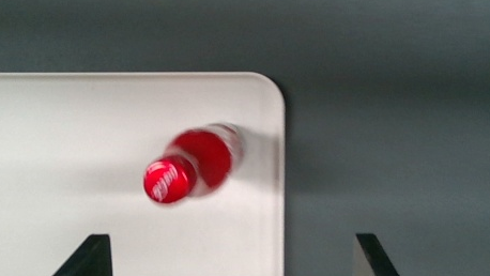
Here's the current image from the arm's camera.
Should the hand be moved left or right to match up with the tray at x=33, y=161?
From what I can see, left.
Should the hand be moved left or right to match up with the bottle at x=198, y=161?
From what I can see, left.
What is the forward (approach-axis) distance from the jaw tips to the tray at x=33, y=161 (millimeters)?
265 millimeters or so.
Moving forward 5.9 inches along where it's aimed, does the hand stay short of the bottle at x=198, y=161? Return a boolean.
false
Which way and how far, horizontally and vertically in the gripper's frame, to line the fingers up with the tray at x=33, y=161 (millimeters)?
It's 220 millimeters to the left and 44 millimeters down.
